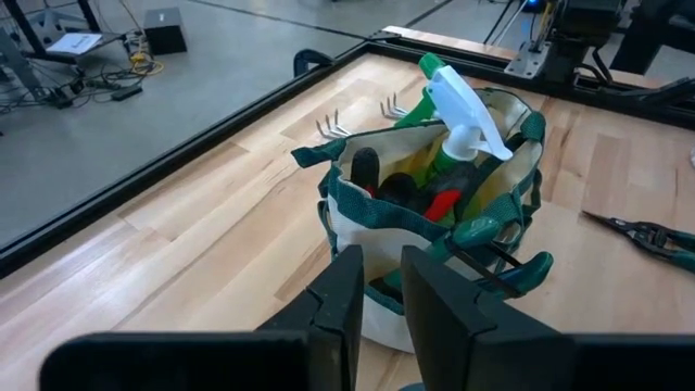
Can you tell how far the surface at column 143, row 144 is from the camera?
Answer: 197.7 centimeters.
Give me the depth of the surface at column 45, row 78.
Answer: 252.1 centimeters.
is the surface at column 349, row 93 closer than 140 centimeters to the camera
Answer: Yes.
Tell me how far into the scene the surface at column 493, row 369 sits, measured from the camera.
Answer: 5.2 centimeters.
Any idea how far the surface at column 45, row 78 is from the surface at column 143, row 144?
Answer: 130.4 centimeters.
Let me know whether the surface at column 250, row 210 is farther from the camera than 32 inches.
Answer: No.
